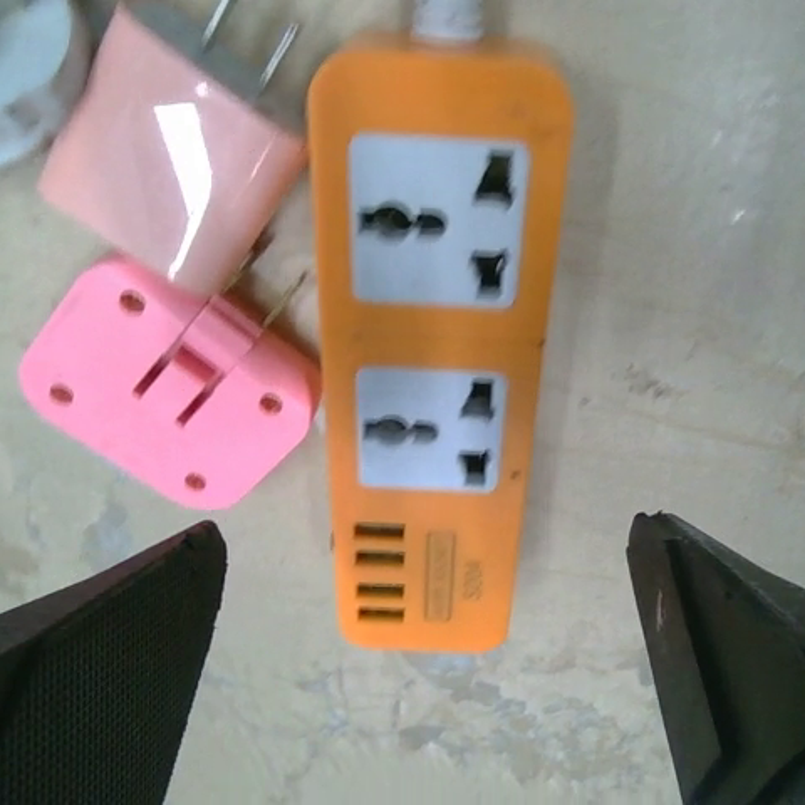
1. To hide the pink adapter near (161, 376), which half of the photo should you cover, the left or right?
1: right 2: left
2
2. With image x growing to the right, if the target is the pink adapter and the gripper is at the power strip, is the error (target x minus gripper x) negative or positive?
1: positive 2: negative
2
